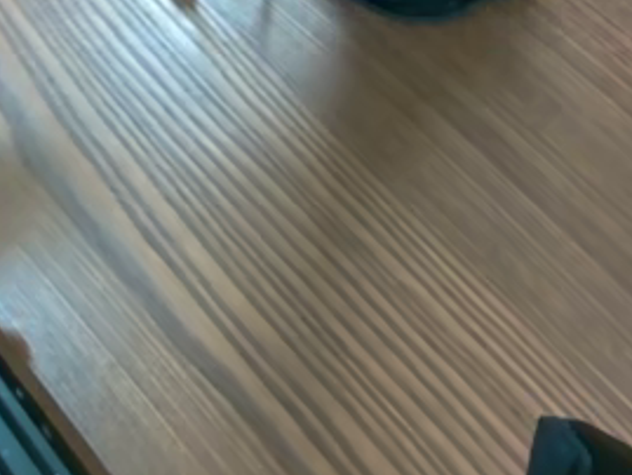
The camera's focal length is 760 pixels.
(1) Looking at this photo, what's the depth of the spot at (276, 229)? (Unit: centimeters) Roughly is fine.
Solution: 42 cm
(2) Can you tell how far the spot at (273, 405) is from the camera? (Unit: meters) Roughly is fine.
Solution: 0.41 m
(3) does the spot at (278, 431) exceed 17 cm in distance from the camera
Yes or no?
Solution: yes
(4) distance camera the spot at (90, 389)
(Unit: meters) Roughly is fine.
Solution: 0.42 m
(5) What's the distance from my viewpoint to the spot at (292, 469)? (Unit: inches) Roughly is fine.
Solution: 16 in
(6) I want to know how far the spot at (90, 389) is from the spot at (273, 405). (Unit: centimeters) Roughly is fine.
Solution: 10 cm
